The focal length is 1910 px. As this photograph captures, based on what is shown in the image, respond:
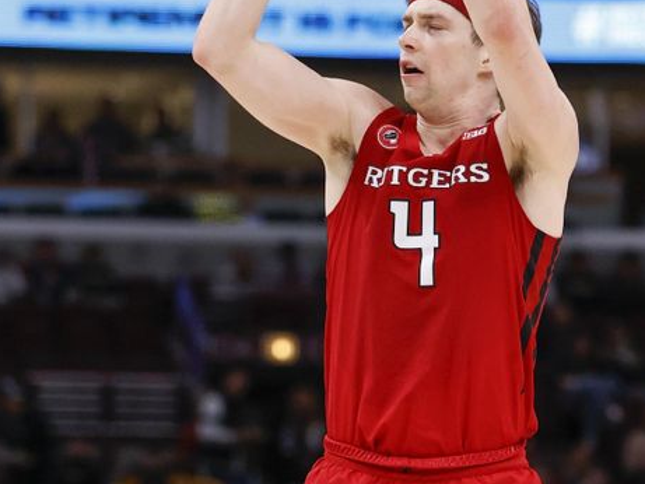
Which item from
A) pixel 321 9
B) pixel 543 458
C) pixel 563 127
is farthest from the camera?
pixel 321 9

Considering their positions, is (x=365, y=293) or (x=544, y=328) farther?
(x=544, y=328)

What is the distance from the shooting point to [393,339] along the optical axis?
199 inches

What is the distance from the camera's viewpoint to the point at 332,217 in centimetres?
530

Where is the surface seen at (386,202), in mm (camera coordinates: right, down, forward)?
(173, -107, 5152)

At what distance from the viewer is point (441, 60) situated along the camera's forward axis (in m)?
5.16

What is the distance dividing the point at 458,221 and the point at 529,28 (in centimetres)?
58

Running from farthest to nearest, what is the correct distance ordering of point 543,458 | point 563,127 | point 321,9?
point 321,9
point 543,458
point 563,127

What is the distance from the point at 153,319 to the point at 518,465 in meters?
18.5

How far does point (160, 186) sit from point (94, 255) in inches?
123

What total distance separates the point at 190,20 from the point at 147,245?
3.22m

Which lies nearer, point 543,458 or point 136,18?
point 543,458

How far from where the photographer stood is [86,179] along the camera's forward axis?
2693 cm

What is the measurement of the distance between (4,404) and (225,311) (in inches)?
169

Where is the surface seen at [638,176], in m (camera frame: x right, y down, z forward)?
(4.88, -1.00, 29.37)

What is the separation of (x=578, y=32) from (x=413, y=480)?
22.6 metres

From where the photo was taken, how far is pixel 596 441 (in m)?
19.9

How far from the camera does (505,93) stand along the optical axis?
490cm

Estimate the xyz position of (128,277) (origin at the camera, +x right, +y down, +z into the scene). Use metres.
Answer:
(-2.59, 0.47, 25.61)

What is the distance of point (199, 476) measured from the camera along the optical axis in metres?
18.9

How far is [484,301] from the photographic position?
5049 millimetres

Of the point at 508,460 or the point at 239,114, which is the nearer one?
the point at 508,460

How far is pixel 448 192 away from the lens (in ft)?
16.8
